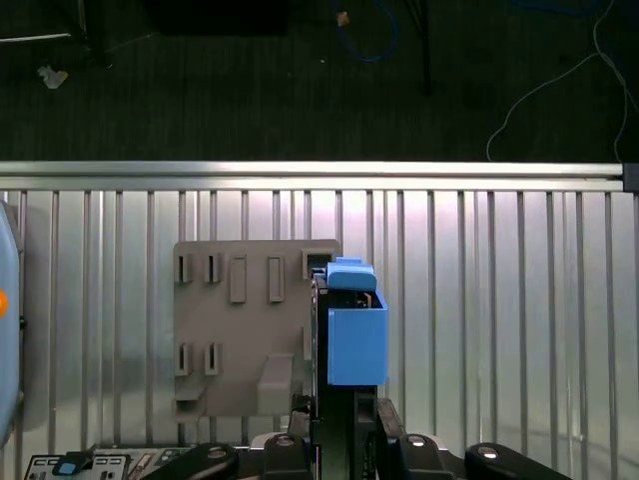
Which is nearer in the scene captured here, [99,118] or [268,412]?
[268,412]

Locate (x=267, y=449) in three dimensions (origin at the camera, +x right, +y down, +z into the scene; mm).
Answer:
(-14, 55, 106)

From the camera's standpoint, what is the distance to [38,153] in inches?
50.64

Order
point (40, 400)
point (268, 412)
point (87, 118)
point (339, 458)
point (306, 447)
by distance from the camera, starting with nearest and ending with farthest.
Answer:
point (306, 447) < point (339, 458) < point (268, 412) < point (40, 400) < point (87, 118)

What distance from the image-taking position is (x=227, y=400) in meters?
0.486

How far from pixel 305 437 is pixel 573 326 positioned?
0.520 meters

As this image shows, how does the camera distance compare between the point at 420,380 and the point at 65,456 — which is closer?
the point at 65,456

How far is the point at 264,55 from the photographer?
131.0cm

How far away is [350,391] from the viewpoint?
0.430 ft

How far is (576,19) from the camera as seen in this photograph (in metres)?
1.365

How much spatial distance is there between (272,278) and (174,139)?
3.280ft

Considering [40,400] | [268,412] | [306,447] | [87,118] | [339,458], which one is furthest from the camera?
[87,118]

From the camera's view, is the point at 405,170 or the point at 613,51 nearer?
the point at 405,170

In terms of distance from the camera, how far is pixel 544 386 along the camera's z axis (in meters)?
0.508

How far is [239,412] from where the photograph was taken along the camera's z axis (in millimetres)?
487

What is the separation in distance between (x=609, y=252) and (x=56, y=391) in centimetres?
73.2

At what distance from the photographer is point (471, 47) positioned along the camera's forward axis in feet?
4.391

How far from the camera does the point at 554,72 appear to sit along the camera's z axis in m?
1.353

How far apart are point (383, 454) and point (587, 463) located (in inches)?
21.95

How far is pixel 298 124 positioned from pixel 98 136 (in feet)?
2.174

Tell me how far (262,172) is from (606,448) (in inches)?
22.53

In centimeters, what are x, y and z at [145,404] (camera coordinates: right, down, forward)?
(-21.8, 19.9, 48.9)

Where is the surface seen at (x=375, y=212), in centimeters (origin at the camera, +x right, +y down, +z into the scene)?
(7.1, -4.2, 50.5)
